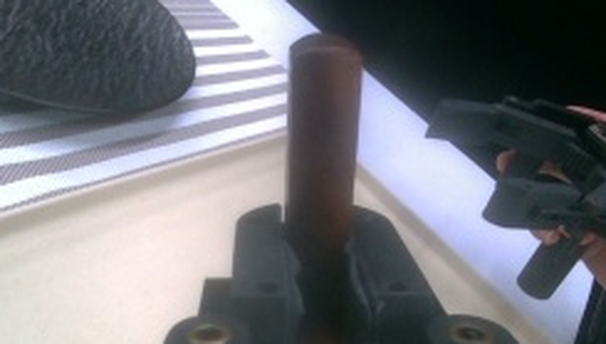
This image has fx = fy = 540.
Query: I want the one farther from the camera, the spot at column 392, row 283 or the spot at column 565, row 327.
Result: The spot at column 565, row 327.
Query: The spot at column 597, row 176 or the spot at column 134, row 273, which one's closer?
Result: The spot at column 134, row 273.
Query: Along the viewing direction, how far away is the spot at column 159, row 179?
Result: 289 mm.
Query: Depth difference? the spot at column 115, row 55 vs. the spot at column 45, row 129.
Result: 72 mm.
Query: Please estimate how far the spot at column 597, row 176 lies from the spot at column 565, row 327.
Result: 198 mm.
